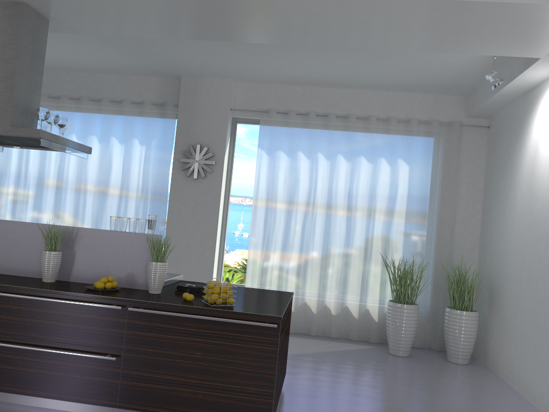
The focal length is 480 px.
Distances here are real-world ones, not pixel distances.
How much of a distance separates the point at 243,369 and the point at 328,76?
4.27m

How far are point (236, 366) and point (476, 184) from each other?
15.4 ft

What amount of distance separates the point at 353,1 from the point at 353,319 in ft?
14.1

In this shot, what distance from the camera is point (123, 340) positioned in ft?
11.0

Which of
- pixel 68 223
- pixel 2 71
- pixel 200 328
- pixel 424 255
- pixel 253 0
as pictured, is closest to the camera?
pixel 200 328

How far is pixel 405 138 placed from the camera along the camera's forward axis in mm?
6613

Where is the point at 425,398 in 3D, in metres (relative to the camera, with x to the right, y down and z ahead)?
(1.40, 1.79, 4.42)

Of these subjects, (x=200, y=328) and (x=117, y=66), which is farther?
(x=117, y=66)

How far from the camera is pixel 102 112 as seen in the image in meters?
7.02

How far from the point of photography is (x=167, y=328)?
332 cm

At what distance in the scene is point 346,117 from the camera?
6.69 metres

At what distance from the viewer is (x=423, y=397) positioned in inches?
174

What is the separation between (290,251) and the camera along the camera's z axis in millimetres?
6700

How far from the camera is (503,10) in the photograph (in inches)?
138

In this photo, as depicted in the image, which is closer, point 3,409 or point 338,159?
point 3,409

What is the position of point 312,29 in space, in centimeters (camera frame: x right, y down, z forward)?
(34, -154, 416)

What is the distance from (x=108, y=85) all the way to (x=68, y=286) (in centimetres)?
435

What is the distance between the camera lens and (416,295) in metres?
6.01

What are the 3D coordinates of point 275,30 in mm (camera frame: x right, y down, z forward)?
(7, -1567, 4256)

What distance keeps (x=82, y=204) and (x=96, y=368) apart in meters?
4.16

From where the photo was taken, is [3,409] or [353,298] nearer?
[3,409]

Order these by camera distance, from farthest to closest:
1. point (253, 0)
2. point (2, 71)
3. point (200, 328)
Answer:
1. point (2, 71)
2. point (253, 0)
3. point (200, 328)

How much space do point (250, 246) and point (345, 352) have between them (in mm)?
1946
